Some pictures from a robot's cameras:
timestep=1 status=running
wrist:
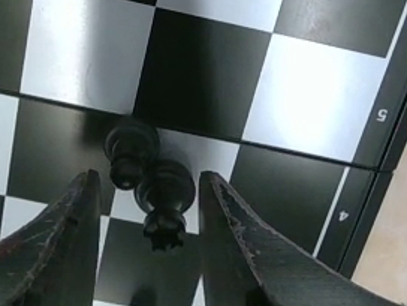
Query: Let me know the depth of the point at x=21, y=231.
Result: Estimated at 10.3 cm.
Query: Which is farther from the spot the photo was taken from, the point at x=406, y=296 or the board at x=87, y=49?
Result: Probably the point at x=406, y=296.
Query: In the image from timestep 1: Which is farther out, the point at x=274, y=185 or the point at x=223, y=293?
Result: Farther: the point at x=274, y=185
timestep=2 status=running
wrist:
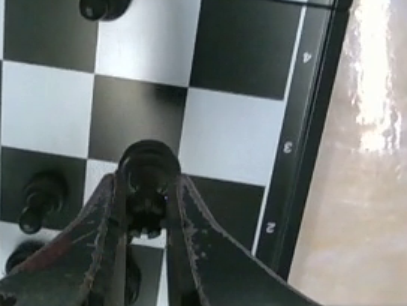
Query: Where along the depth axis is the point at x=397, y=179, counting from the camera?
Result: 22.2 cm, roughly.
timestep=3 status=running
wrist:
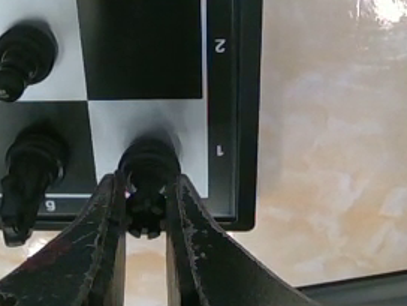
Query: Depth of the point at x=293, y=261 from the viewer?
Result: It's roughly 21.2 cm from the lens.
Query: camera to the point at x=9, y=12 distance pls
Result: Depth: 14.5 cm.
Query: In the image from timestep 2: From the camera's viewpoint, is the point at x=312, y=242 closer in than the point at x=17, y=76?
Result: No.
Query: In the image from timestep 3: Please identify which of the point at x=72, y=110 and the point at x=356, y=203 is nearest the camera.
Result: The point at x=72, y=110.
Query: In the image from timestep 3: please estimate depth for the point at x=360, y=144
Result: 18.6 cm or so.
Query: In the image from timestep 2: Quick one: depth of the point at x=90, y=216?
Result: Maybe 11.0 cm.
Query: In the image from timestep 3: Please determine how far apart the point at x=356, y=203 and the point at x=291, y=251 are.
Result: It's about 2.9 cm.
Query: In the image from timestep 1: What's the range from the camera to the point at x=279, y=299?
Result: Around 7.7 cm.
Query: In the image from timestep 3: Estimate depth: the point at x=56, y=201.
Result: I'd estimate 17.7 cm.
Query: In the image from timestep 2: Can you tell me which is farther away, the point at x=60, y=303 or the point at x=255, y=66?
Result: The point at x=255, y=66 lies farther out.
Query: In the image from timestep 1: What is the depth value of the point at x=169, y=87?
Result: It's roughly 15.9 cm from the lens.
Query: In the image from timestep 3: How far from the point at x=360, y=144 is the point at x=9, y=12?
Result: They're about 11.1 cm apart.
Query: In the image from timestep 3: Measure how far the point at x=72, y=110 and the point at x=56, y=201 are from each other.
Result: Close to 3.3 cm.
